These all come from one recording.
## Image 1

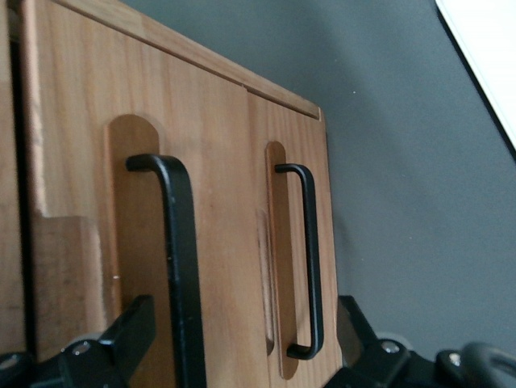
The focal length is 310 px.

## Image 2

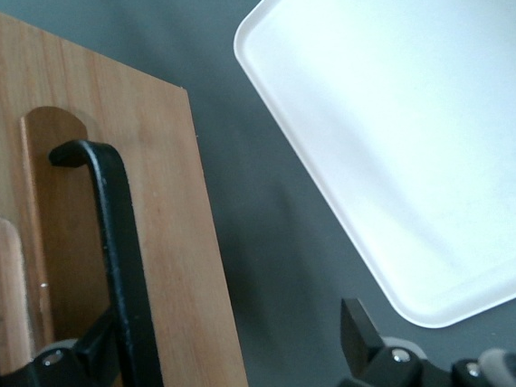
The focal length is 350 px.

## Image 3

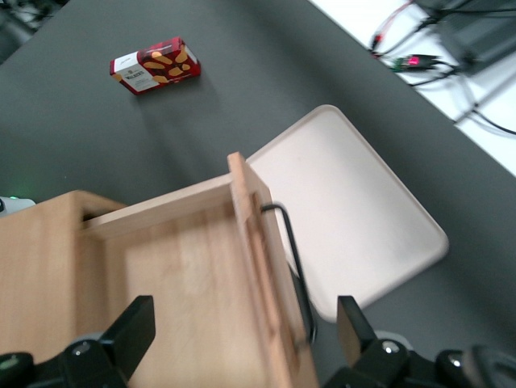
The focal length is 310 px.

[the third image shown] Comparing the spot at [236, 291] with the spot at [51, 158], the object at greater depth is the spot at [51, 158].
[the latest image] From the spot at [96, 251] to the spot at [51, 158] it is 670 mm.
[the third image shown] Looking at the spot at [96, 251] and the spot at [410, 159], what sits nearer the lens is the spot at [96, 251].
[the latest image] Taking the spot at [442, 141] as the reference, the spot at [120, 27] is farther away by 370 mm.
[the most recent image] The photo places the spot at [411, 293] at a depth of 561 mm.
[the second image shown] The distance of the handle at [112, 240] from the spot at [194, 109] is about 356 mm.
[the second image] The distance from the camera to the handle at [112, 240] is 125 mm.
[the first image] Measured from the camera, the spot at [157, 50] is 172 mm away.
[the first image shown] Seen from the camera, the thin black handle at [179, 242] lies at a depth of 133 mm.
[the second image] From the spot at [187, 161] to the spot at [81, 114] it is 76 mm.
